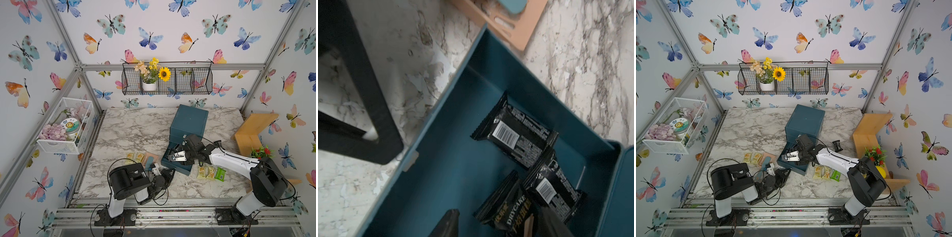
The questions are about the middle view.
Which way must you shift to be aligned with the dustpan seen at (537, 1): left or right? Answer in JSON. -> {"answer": "right"}
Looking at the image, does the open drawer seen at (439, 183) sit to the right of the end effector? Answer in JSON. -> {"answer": false}
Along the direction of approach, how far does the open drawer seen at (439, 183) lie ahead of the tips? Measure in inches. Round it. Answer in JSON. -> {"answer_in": 2}
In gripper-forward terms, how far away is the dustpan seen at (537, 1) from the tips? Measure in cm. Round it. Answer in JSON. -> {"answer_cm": 15}
